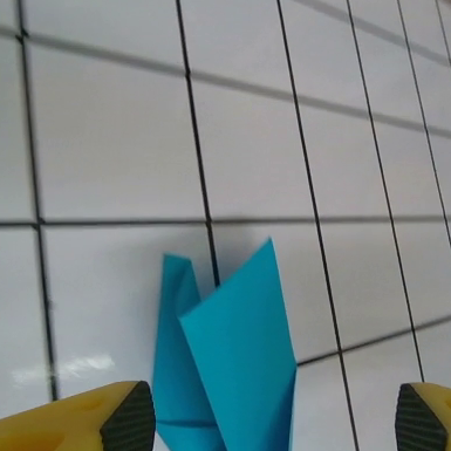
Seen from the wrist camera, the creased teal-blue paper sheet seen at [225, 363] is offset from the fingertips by 0.024 m to the left.
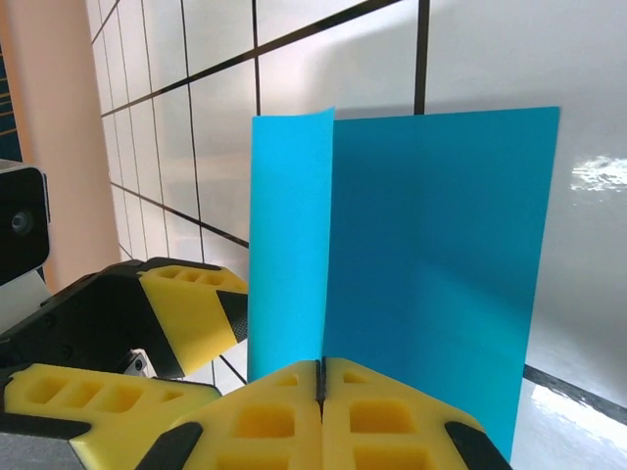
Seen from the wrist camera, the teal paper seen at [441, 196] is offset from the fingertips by 0.035 m to the right.
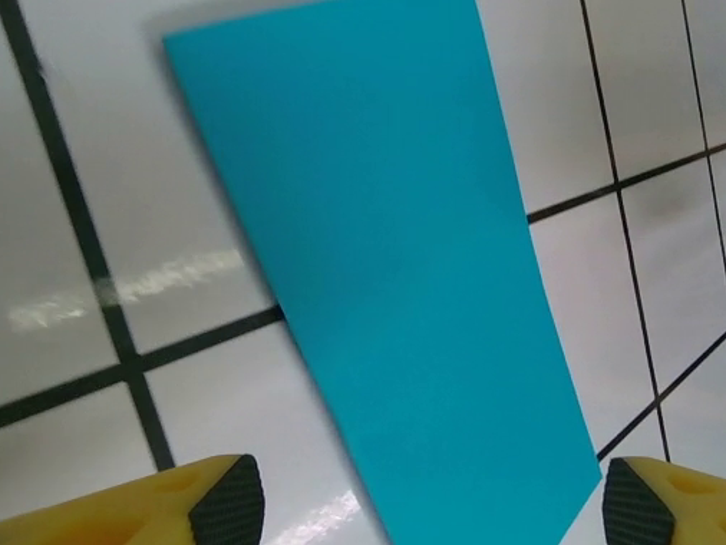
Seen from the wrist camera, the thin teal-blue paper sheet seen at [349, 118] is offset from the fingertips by 0.022 m to the left.
